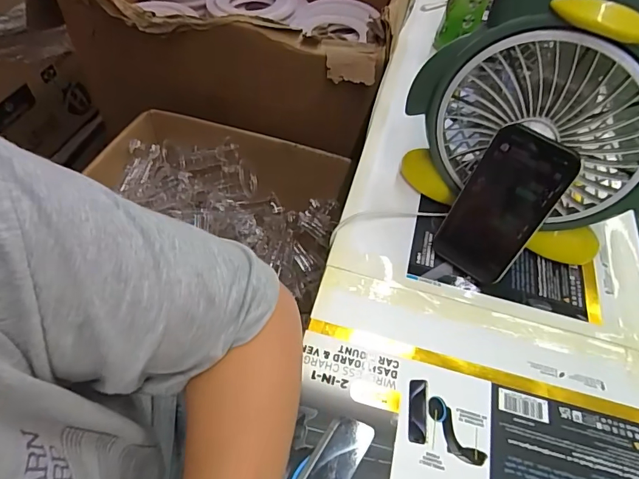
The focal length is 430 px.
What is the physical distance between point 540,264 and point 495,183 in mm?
126

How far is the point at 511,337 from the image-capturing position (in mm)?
414

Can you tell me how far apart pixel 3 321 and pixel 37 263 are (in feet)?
0.094

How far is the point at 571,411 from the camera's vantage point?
0.376 metres

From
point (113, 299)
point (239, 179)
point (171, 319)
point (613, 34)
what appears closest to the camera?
point (113, 299)

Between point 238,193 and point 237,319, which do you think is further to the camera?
point 238,193

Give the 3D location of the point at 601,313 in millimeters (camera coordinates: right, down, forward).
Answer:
(285, 75, 436)

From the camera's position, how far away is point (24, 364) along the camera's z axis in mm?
195

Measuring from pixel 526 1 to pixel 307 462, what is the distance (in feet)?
1.345

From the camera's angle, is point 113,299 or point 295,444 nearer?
point 113,299

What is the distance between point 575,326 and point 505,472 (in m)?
0.165

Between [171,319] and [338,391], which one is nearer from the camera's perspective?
[171,319]

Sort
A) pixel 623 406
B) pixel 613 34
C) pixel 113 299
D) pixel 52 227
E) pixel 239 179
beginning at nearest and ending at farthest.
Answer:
pixel 52 227 → pixel 113 299 → pixel 613 34 → pixel 623 406 → pixel 239 179

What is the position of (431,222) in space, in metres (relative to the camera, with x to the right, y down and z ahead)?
(0.127, -0.019, 0.486)

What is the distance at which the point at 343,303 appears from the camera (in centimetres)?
42.1

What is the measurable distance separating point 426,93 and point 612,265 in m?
0.280

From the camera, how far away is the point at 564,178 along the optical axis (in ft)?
1.214

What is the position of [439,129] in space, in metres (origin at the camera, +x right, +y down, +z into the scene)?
(0.124, -0.115, 0.445)

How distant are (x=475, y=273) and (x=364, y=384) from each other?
168 mm

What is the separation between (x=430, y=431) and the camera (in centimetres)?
35.7

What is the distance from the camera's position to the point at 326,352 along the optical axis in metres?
0.389

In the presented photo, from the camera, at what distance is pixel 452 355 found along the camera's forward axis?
0.398 m

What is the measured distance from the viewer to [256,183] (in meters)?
0.798
